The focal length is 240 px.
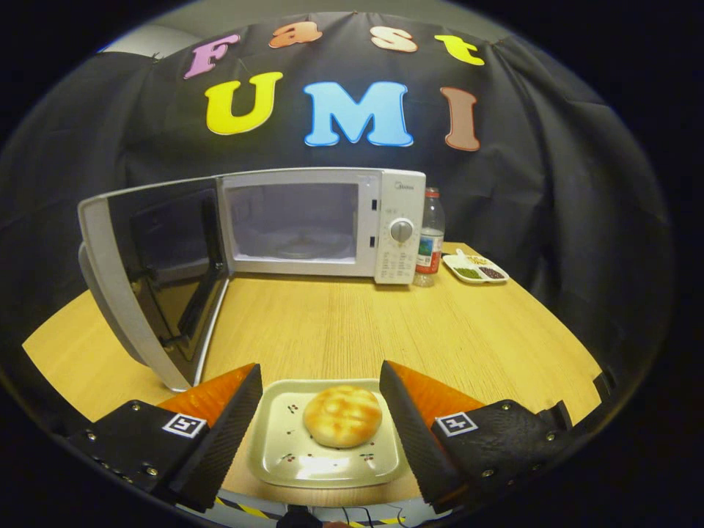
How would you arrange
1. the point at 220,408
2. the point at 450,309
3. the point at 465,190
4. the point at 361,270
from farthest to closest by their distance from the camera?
the point at 465,190
the point at 361,270
the point at 450,309
the point at 220,408

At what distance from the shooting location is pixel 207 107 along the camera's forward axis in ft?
1.890

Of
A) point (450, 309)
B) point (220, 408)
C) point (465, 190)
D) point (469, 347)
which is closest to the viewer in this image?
point (220, 408)

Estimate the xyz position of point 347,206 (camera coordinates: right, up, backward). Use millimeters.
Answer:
(-6, 119, -423)

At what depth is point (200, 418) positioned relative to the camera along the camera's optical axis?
0.207ft

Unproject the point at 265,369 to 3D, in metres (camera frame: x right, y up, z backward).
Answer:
(-0.102, -0.148, -0.251)

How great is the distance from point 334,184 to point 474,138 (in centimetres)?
61.9

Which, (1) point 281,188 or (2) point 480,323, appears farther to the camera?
(1) point 281,188

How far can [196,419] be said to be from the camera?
57mm

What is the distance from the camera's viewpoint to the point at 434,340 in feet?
1.031

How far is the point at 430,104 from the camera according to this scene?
0.595 metres

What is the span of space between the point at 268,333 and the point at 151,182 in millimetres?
897

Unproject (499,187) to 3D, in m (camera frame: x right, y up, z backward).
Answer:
(0.518, 0.304, -0.678)

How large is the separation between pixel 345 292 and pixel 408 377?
318mm

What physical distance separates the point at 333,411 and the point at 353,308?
0.231 metres

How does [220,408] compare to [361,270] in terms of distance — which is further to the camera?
[361,270]

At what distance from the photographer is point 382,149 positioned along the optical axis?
678 mm

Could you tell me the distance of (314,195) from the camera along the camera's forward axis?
410mm

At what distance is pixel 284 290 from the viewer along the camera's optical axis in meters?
0.425

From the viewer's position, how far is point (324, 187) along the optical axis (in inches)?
15.65

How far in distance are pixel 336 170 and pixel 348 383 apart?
356 mm

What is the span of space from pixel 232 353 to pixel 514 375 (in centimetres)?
38.4

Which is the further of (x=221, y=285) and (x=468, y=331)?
(x=221, y=285)
